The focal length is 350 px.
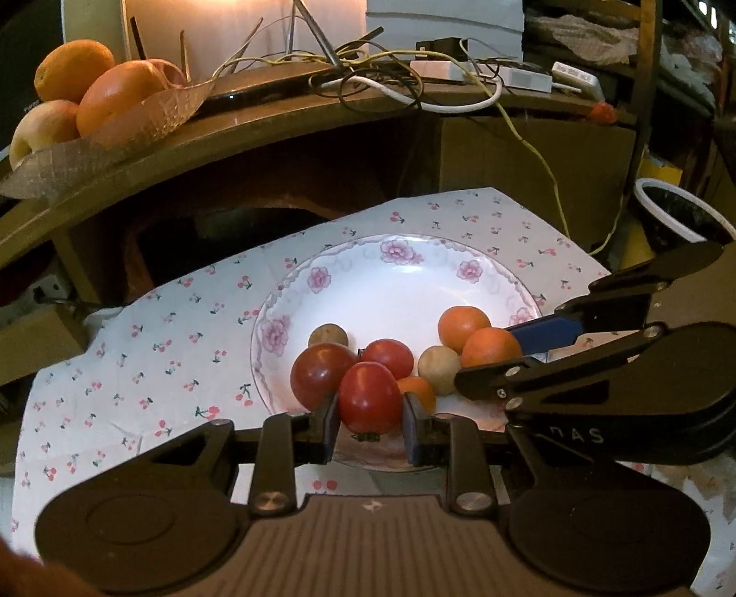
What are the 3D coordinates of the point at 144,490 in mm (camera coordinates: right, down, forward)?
(-45, 37, 50)

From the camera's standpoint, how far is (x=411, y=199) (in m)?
0.362

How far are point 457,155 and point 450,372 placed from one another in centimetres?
27.9

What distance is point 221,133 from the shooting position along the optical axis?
0.241m

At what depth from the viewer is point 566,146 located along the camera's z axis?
0.400 m

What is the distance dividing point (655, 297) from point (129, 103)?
1.119 ft

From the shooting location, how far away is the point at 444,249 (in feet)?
0.853

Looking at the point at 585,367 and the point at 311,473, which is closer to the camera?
the point at 585,367

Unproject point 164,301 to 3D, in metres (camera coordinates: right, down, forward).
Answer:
(-0.193, 0.000, 0.287)

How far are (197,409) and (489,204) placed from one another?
34.8 cm

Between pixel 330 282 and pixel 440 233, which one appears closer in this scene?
pixel 330 282

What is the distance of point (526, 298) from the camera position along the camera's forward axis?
212 mm

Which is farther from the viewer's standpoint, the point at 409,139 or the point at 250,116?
the point at 409,139

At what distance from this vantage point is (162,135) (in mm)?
239

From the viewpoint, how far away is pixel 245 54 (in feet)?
1.611

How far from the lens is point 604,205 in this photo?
49.6 cm

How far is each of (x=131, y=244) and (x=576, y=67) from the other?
0.829 meters

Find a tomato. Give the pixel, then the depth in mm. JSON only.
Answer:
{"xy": [370, 397], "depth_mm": 139}
